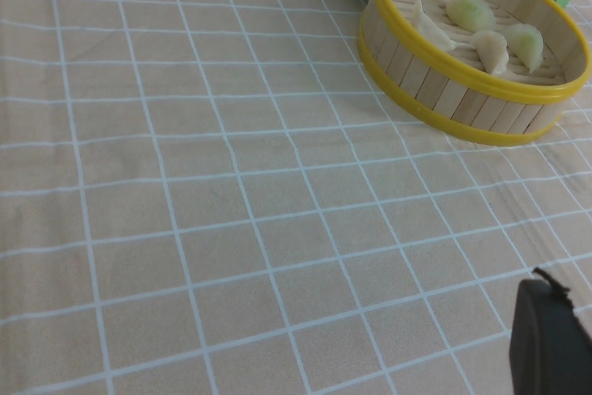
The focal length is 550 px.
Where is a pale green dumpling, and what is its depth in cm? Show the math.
Pixel: (470, 13)
Edge pixels: (449, 0), (495, 26)
Apparent size = sqrt((495 - 449)**2 + (26 - 0)**2) = 53 px
Real size ~ 5.7 cm
Depth = focal length * real size / apparent size = 550 * 5.7 / 53 = 59.2 cm
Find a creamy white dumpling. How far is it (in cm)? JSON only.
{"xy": [521, 34], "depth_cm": 56.7}
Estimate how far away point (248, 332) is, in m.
0.317
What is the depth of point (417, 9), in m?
0.562
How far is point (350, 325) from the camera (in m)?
0.343
